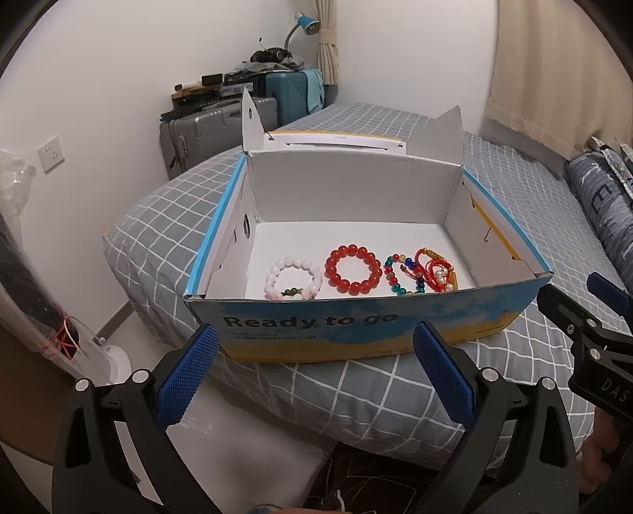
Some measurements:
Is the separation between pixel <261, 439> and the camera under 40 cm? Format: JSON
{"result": false}

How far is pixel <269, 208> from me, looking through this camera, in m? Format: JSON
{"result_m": 0.362}

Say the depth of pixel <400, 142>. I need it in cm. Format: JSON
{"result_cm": 52.9}

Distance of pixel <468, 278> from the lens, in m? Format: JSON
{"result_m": 0.311}

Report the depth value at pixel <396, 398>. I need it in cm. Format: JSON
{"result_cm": 21.0}

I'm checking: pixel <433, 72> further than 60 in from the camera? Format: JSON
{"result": false}

